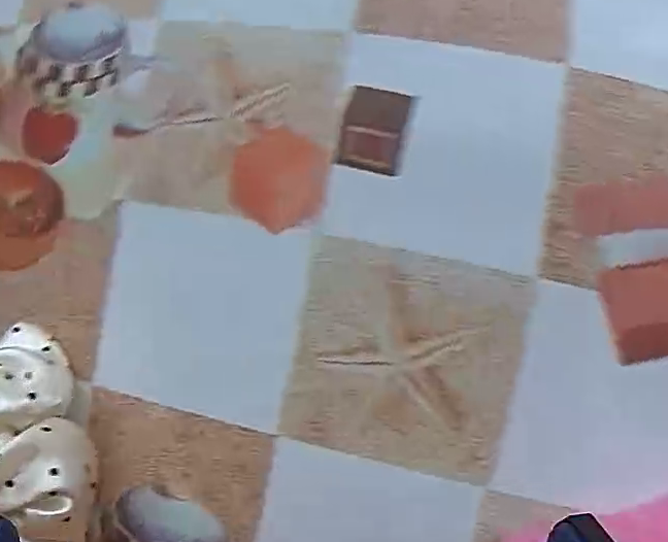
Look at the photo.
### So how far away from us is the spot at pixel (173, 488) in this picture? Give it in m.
0.204 m, roughly.

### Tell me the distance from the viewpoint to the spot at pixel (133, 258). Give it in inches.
About 8.2 in from the camera.

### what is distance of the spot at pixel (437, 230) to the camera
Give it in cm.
The spot at pixel (437, 230) sits about 19.0 cm away.

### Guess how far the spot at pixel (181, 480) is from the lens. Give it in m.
Its depth is about 0.203 m.

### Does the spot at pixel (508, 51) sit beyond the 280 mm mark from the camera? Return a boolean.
false

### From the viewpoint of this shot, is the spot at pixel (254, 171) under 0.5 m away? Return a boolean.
true

